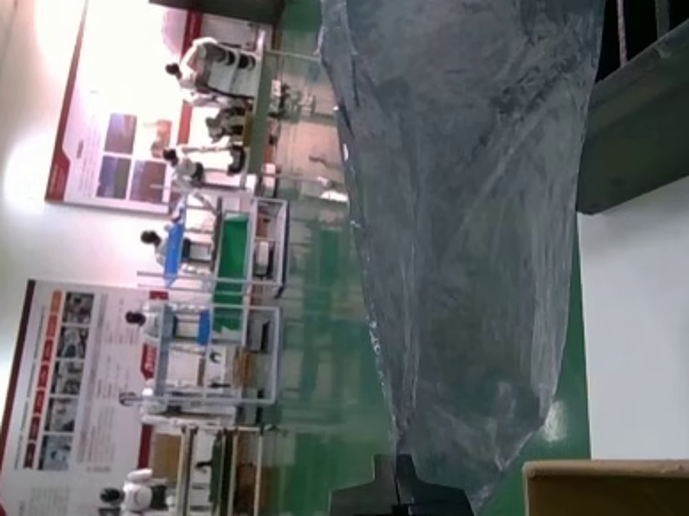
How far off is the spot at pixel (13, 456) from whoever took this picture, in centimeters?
approx. 609.5cm

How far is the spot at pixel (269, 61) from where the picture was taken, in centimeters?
approx. 469.1cm

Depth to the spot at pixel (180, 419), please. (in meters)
approx. 6.017m

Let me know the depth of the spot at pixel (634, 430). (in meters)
approx. 0.568m

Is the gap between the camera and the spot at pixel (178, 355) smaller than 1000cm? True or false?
true

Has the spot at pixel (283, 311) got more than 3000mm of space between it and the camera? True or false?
true

